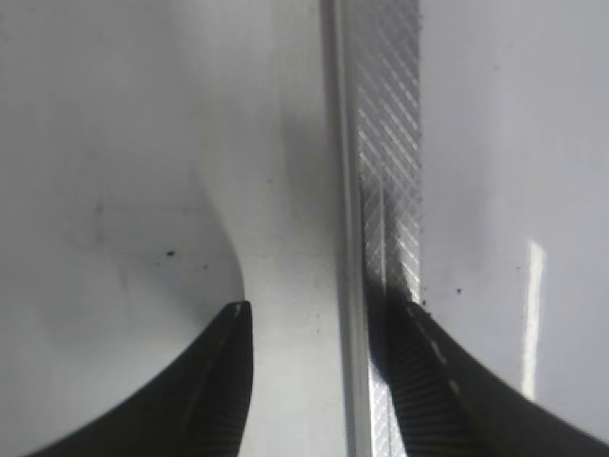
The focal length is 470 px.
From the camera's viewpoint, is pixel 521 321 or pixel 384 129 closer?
pixel 384 129

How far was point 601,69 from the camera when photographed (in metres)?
0.114

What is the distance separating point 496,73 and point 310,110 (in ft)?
0.144

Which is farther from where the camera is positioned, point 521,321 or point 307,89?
point 521,321

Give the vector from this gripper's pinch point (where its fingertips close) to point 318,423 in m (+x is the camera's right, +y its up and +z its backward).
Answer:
(0.002, -0.027, -0.010)

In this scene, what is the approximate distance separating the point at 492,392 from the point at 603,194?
74 mm

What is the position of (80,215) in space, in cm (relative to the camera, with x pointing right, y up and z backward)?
(-5.0, -0.1, -10.5)

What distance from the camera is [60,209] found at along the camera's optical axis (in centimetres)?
10.4

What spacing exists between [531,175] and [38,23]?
0.116m

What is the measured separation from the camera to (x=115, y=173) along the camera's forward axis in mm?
104

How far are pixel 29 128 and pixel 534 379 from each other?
14.4cm

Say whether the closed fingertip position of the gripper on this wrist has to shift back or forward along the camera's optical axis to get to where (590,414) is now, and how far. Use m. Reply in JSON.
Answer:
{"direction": "forward", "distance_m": 0.022}

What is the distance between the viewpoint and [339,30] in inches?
4.04

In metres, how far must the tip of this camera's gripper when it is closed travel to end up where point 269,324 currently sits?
0.012

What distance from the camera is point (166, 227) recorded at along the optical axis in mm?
109

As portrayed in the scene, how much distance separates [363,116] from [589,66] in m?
0.057

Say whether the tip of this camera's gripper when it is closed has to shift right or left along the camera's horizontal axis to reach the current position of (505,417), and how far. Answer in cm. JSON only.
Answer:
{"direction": "right", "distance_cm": 2.8}

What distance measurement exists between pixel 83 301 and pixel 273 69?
6.9 cm

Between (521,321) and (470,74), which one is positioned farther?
(521,321)

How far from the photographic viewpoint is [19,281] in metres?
0.107

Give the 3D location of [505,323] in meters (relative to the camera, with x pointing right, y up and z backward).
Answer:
(0.055, -0.030, -0.128)

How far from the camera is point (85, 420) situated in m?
0.118

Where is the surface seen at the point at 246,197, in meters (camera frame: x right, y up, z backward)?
(-0.014, 0.004, -0.111)

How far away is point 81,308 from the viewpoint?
110mm

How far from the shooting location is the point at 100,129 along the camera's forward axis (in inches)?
3.98
